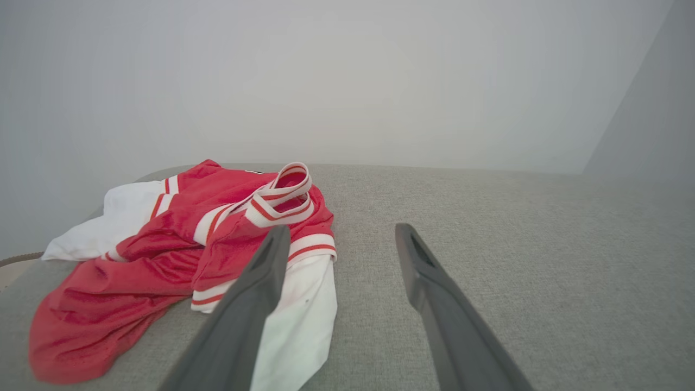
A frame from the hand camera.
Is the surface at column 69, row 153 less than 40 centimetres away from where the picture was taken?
no

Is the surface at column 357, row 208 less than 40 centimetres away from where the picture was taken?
yes

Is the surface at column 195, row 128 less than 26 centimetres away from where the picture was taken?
no

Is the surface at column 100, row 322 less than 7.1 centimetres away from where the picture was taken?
no

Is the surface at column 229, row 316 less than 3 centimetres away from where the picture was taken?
no

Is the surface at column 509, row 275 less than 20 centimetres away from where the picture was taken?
no

